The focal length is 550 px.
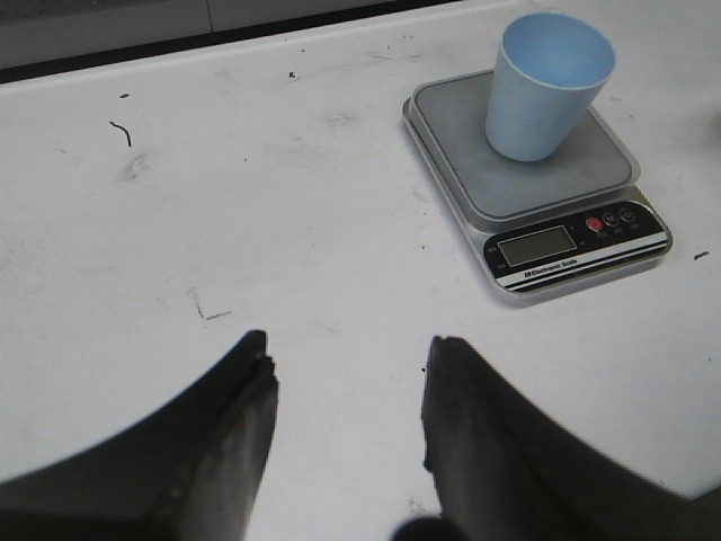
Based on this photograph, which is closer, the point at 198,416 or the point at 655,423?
the point at 198,416

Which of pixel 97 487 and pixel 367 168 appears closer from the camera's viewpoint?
pixel 97 487

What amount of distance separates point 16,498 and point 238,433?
3.4cm

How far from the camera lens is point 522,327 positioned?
384 millimetres

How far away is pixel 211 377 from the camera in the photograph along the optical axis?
0.096 meters

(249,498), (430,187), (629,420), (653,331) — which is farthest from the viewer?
(430,187)

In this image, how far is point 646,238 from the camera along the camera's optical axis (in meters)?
0.407

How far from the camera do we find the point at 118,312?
372 millimetres

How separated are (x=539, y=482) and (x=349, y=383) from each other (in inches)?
11.47

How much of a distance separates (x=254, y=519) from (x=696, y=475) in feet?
0.869

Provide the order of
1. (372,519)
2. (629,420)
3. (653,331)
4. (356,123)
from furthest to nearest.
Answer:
(356,123) → (653,331) → (629,420) → (372,519)

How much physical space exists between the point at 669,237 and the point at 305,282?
269 mm

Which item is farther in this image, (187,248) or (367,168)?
(367,168)

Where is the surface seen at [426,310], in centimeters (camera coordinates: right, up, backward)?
(4.6, -4.6, -38.7)

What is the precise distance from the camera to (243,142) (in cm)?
46.2

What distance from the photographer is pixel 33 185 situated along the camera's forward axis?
16.73 inches

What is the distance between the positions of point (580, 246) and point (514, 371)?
0.346 ft

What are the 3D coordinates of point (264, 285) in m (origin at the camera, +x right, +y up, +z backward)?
(-0.069, -0.028, -0.390)

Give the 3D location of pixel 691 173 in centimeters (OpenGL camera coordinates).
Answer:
(28.0, 6.1, -47.2)

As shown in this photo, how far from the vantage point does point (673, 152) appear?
484 millimetres

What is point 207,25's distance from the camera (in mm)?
521

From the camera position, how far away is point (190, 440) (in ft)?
0.248

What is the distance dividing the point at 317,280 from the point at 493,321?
5.02 inches
